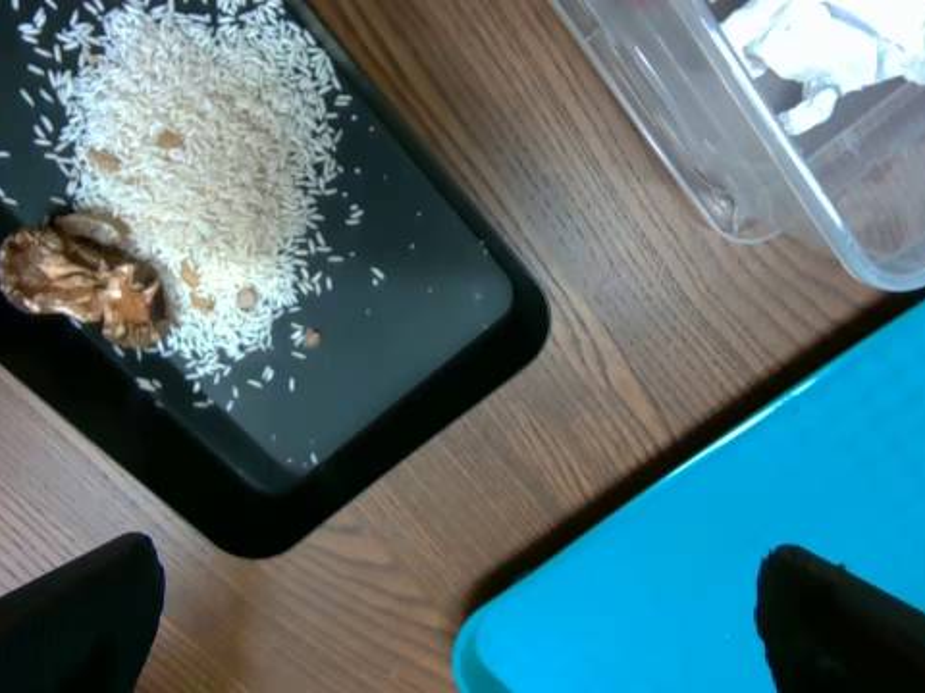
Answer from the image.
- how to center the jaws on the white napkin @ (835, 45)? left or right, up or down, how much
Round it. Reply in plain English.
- Getting the TCP in line with the white napkin takes 14 cm to the right and 7 cm up.
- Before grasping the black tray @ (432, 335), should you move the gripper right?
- No.
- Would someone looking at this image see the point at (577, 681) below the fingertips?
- Yes.
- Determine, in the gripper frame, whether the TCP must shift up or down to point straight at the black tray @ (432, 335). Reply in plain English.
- In the tool frame, pointing straight at the black tray @ (432, 335) requires the gripper to move down.
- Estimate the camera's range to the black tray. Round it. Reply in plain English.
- The camera is separated from the black tray by 30 cm.
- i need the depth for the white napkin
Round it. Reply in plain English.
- The white napkin is at a depth of 23 cm.
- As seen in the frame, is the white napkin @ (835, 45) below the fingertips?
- No.
